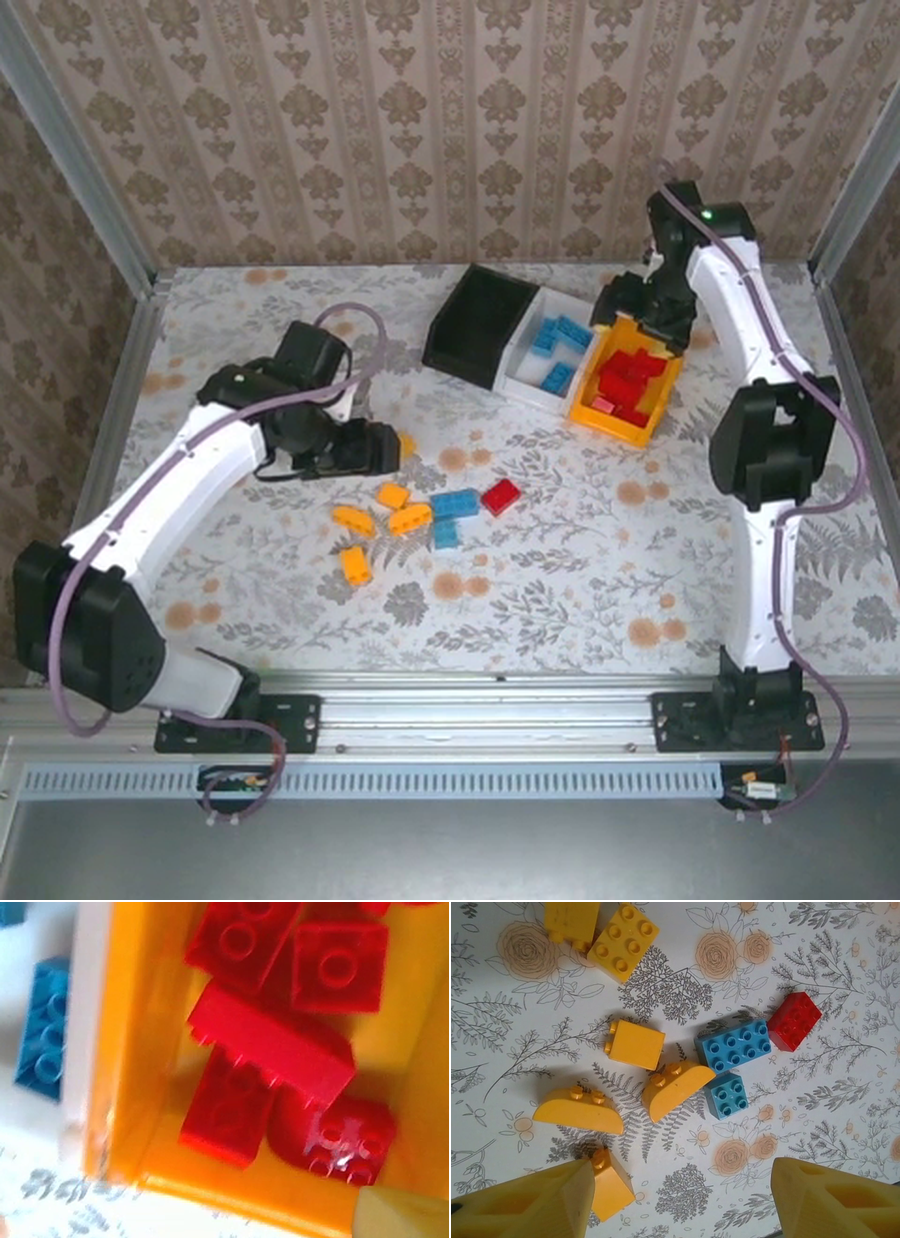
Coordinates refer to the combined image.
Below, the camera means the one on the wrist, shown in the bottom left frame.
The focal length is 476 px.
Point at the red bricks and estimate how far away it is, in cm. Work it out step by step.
Position in the image: (262, 1044)
Edge pixels: (199, 998), (349, 1080)
Apparent size = √((349 − 199)² + (1080 − 998)²) = 171 px
True size ≈ 6.3 cm
Depth = focal length × true size / apparent size = 476 × 6.3 / 171 = 17.5 cm
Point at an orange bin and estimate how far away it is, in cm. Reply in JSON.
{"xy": [118, 1044], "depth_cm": 14.5}
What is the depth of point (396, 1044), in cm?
19.7
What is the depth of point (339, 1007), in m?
0.174
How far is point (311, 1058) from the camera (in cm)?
17.4
